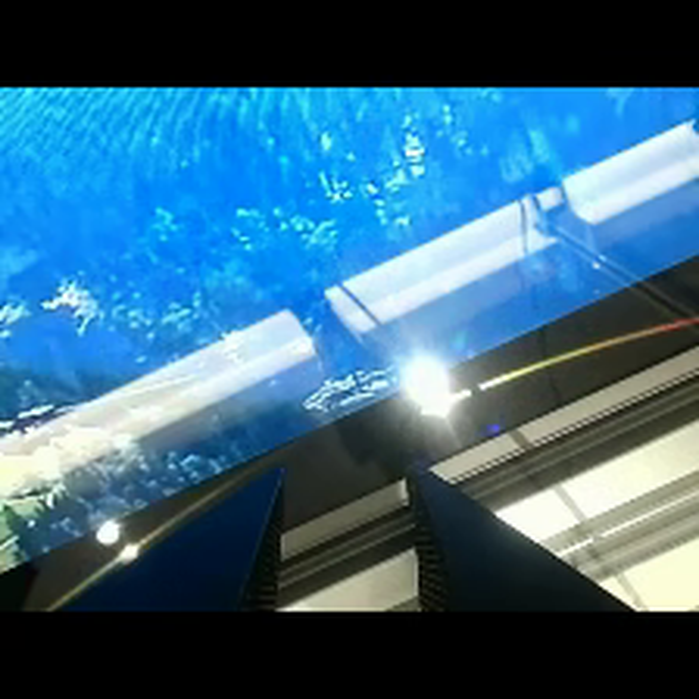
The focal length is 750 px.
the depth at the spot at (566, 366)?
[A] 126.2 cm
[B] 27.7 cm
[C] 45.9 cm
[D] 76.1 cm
B
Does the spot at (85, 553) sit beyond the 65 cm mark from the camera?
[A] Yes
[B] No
B
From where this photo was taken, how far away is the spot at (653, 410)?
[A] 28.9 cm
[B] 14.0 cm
A
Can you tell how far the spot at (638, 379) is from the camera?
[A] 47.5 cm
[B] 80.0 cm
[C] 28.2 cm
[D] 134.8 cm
C
